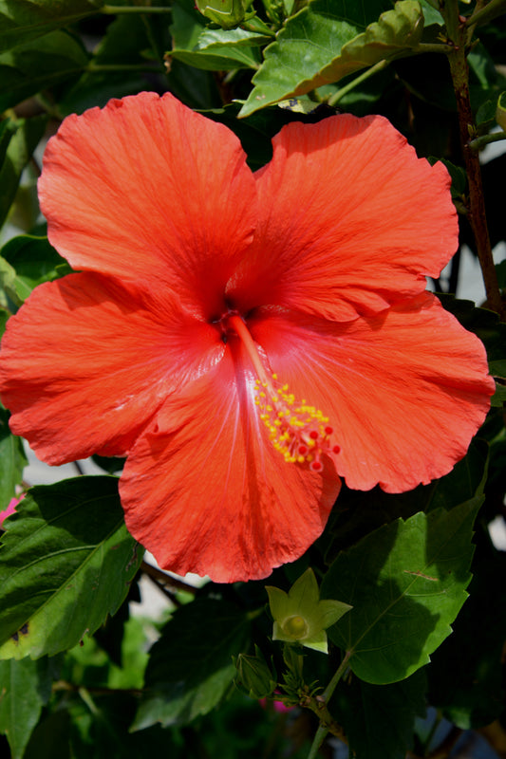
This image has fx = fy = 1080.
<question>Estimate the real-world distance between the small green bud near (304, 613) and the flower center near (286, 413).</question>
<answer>55 mm.</answer>
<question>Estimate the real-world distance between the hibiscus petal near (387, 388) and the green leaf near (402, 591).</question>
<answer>63 mm.</answer>
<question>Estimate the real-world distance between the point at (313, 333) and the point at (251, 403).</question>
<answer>26 mm.</answer>
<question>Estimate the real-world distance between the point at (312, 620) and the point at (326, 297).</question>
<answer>88 mm.</answer>
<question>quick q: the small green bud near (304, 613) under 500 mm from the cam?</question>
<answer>Yes.</answer>
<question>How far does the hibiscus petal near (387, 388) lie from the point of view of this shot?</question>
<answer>284 mm.</answer>
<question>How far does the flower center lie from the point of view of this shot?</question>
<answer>287 mm.</answer>
